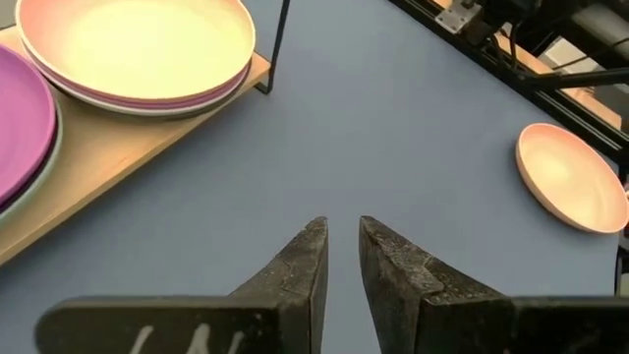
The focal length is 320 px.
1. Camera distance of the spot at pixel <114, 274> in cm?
The depth is 26.8 cm.
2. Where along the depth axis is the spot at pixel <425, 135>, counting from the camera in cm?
Roughly 46.8 cm.
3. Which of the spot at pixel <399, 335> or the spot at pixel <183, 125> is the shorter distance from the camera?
The spot at pixel <399, 335> is closest.
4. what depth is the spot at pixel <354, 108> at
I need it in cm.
The depth is 45.5 cm.
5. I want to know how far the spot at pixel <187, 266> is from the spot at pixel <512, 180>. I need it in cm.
They're about 45.5 cm apart.
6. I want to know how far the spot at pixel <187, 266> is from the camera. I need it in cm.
Estimated at 28.7 cm.
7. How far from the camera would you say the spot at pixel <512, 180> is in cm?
Looks like 47.1 cm.
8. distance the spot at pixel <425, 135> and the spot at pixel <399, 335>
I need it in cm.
Close to 43.4 cm.
